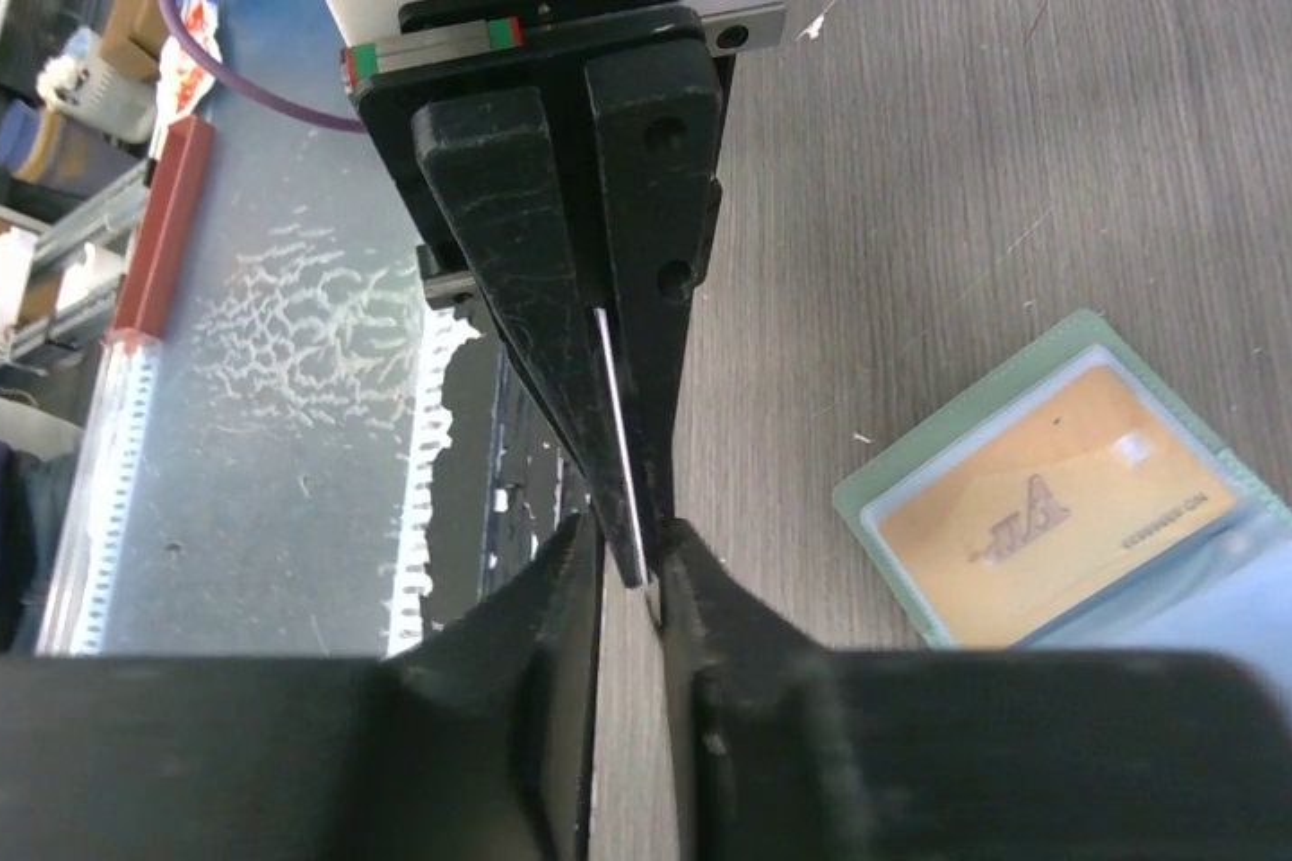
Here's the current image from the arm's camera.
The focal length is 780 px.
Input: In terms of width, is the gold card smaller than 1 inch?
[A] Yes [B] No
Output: [B] No
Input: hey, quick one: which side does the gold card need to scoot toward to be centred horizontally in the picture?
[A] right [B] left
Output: [B] left
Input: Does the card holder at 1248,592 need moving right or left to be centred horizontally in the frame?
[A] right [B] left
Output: [B] left
